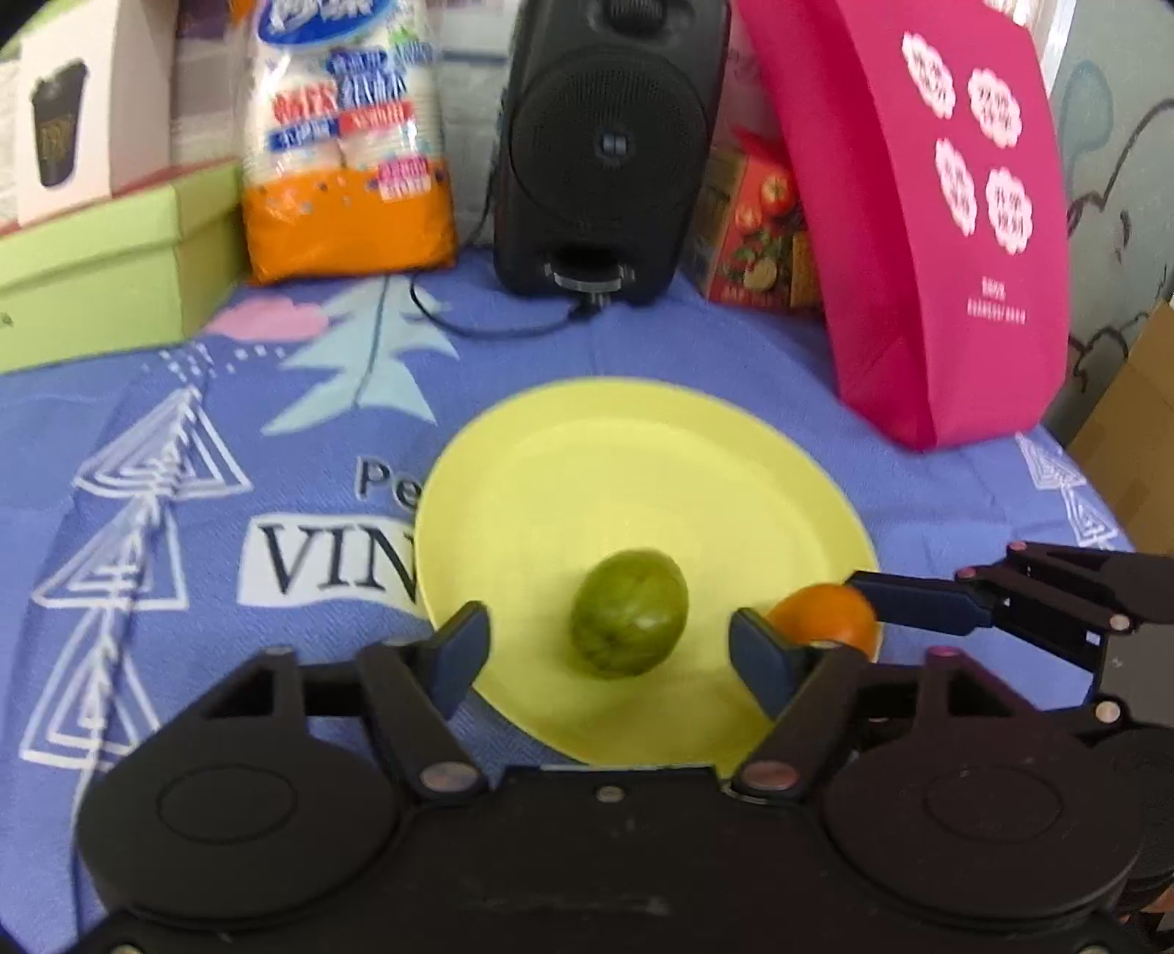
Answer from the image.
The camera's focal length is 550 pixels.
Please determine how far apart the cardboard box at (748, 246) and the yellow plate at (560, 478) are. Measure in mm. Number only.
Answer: 234
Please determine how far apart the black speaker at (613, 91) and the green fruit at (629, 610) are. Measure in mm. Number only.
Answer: 274
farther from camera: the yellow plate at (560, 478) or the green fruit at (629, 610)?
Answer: yellow plate
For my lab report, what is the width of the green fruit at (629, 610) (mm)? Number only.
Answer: 34
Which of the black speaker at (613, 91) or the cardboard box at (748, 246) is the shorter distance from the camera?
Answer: black speaker
